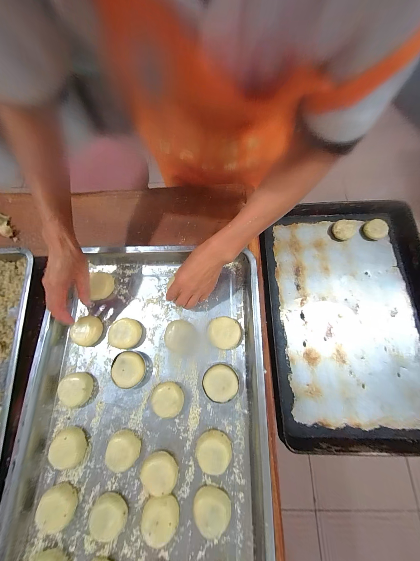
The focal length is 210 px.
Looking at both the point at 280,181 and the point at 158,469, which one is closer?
the point at 280,181

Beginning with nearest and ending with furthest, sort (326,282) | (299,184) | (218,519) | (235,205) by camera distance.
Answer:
(299,184) < (218,519) < (235,205) < (326,282)

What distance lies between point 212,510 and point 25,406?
1.123ft

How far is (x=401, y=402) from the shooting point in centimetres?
47.1

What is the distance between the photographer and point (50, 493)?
1.095 ft

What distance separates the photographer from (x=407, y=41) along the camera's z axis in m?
0.159

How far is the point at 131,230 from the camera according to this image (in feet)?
1.576

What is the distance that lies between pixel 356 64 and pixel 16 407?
613 millimetres

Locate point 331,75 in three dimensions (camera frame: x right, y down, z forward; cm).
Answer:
(10.6, -17.9, 18.1)

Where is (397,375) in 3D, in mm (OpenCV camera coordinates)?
(438, 221, 485)

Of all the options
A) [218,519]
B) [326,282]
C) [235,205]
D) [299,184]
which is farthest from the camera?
[326,282]

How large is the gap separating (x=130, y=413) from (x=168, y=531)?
168 millimetres

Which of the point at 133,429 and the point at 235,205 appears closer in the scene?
the point at 133,429

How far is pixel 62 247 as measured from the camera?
409 mm

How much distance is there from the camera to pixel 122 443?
0.349 meters

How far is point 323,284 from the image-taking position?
595 mm

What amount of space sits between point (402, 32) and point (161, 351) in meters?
0.463

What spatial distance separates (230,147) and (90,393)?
579mm

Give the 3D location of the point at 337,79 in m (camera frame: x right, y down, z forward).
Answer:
(0.112, -0.176, 0.182)

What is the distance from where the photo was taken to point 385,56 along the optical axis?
16.6cm

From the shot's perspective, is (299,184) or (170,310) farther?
(170,310)

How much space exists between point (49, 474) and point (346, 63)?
659 millimetres

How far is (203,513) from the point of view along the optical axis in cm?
32.1
